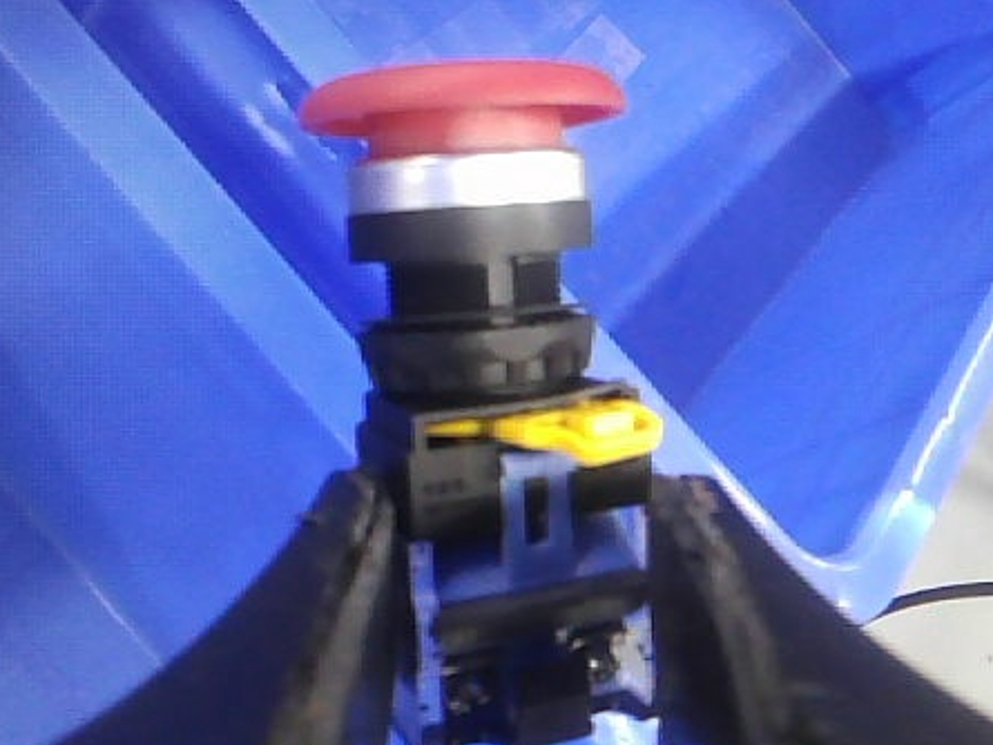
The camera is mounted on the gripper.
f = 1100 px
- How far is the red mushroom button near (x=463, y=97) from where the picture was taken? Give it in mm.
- I'd estimate 110 mm.
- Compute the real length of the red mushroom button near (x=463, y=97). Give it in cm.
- It measures roughly 3.4 cm.
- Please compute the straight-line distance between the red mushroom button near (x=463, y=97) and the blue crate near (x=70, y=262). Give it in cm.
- Estimated: 14.2 cm.
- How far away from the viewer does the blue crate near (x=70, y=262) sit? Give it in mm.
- It's 223 mm away.
